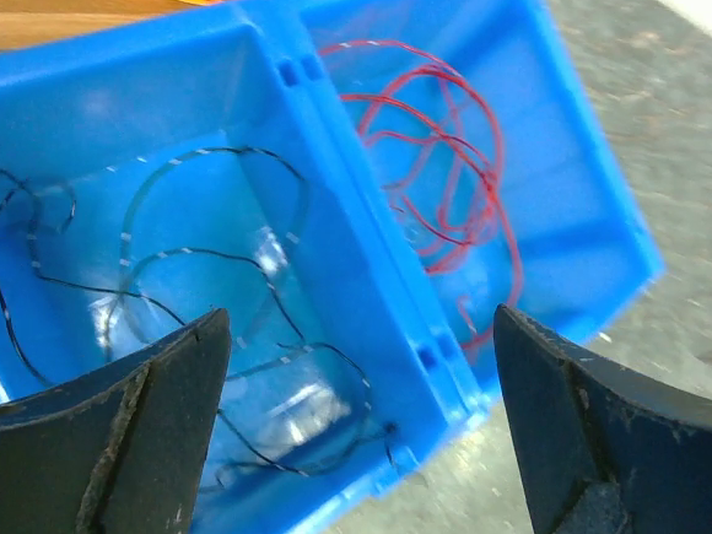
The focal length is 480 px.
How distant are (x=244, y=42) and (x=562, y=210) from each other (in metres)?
0.206

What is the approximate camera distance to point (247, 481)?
0.274 metres

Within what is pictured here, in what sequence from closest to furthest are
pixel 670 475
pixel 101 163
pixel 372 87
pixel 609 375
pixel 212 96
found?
pixel 670 475, pixel 609 375, pixel 212 96, pixel 101 163, pixel 372 87

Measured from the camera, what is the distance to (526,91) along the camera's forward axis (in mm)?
277

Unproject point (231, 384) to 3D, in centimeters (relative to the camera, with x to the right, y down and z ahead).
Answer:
(-7.2, 6.8, 28.1)

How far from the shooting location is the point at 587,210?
27.9cm

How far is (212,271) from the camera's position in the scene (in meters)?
0.285

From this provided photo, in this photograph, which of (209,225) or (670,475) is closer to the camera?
(670,475)

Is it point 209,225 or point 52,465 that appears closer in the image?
point 52,465

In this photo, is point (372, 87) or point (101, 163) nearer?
point (101, 163)

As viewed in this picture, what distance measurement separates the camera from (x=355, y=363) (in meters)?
0.278

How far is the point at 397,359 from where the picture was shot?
0.222 meters

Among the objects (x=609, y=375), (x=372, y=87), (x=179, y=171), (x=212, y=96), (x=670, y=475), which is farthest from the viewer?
(x=372, y=87)

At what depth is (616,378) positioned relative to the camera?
0.292 ft

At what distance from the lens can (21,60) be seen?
0.167 m

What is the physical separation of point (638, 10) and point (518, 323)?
48.5 centimetres

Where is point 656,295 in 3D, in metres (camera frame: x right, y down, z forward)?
(0.266, 0.025, 0.417)

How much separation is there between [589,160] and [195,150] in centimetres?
22.8

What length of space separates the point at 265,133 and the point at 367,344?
0.384 ft

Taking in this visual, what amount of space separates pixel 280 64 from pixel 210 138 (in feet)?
0.349

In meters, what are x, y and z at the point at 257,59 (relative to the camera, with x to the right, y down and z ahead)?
(-0.043, -0.090, 0.207)

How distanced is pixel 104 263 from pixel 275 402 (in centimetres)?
12.4

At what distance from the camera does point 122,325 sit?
26.5 centimetres
